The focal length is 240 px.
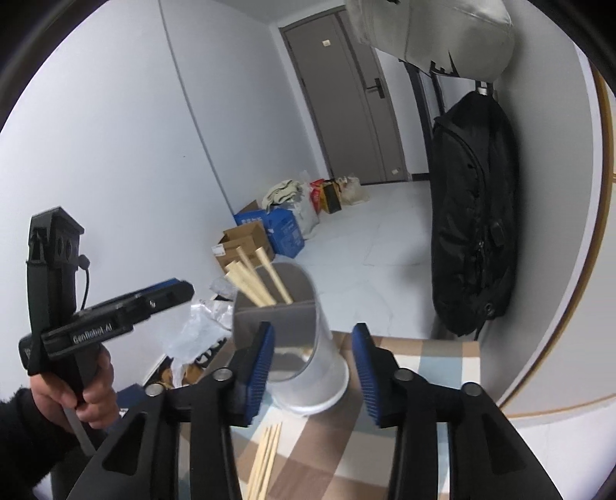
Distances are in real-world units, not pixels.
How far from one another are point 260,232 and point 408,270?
76.5 cm

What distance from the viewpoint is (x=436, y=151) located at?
345 mm

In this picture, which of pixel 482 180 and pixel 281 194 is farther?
pixel 281 194

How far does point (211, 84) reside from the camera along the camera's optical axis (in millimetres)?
1086

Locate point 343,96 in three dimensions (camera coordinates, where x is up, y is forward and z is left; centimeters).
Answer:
(167.6, 186.8, -29.5)

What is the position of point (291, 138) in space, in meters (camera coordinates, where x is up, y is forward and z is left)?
(1.180, 1.940, 0.208)

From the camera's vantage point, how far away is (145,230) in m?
0.869

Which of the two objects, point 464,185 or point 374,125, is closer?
point 464,185

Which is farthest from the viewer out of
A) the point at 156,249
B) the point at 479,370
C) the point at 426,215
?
the point at 426,215

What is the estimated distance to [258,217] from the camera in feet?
4.269

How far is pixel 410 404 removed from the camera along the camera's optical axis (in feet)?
0.203

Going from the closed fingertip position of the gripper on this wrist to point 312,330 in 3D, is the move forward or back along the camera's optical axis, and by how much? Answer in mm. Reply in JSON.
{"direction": "forward", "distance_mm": 125}

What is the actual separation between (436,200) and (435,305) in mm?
220

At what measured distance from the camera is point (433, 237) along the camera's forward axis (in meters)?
0.391

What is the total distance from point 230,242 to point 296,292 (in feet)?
3.126

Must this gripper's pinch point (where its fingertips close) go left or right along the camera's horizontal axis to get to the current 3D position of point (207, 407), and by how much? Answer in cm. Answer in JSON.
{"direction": "left", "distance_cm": 3.5}

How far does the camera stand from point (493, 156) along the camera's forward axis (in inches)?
8.82

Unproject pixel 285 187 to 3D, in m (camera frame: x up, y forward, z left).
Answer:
(0.498, 1.422, 0.176)

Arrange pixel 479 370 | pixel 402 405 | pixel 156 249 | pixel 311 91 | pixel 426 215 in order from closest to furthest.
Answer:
pixel 402 405, pixel 479 370, pixel 156 249, pixel 426 215, pixel 311 91

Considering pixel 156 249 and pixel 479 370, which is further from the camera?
pixel 156 249

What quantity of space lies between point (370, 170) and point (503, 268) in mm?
2254

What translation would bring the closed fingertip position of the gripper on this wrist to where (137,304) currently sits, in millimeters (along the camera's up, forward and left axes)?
(8, 10, 132)

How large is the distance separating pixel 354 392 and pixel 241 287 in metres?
0.202

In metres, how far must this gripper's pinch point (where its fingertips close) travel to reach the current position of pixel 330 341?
0.138

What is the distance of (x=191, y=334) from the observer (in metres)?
0.906

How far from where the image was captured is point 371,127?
1.978m

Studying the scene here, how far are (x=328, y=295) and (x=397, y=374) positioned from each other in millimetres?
1038
